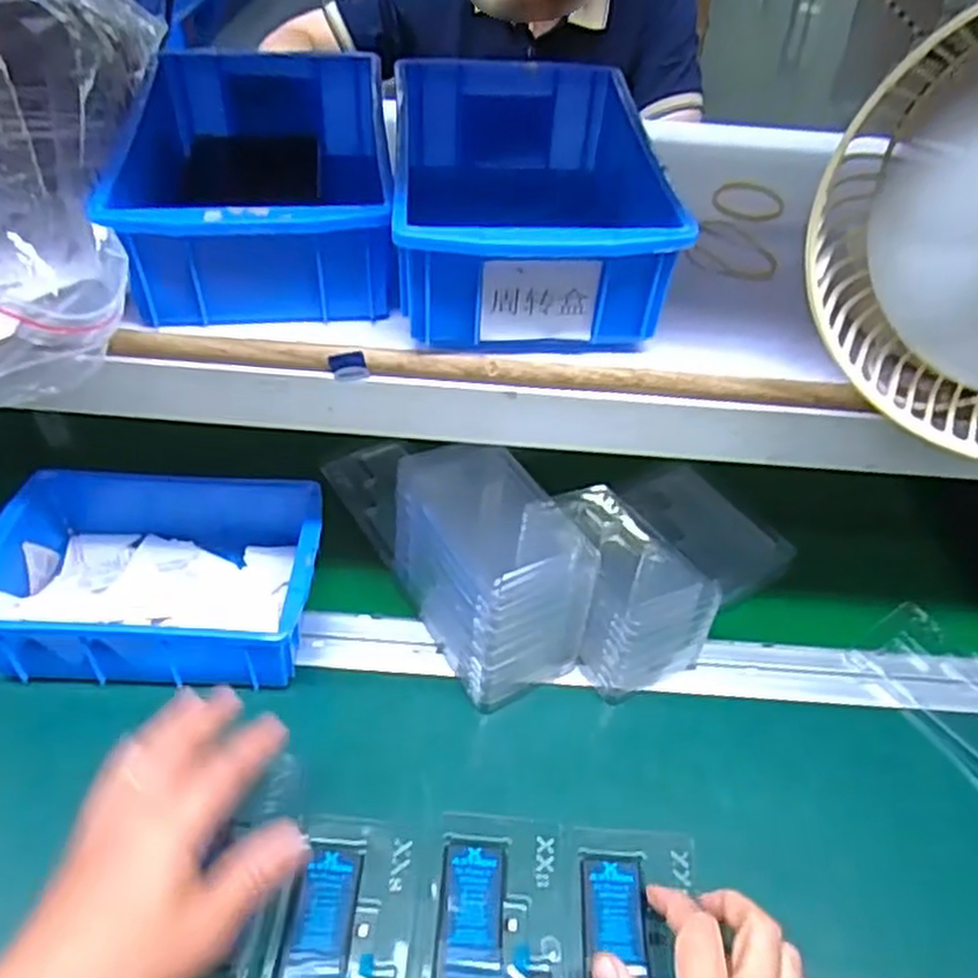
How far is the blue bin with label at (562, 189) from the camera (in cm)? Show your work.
Edge pixels: (391, 224), (697, 224)
Real span ≈ 16.7 cm
Span in the image = 697 − 391 = 306 px
Focal length ≈ 800 px
Depth = focal length × real span / span in the image = 800 × 16.7 / 306 = 43.7 cm
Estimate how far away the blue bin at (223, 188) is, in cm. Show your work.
Edge pixels: (90, 202), (392, 200)
Real span ≈ 16.3 cm
Span in the image = √((392 − 90)² + (202 − 200)²) = 302 px
Depth = focal length × real span / span in the image = 800 × 16.3 / 302 = 43.2 cm
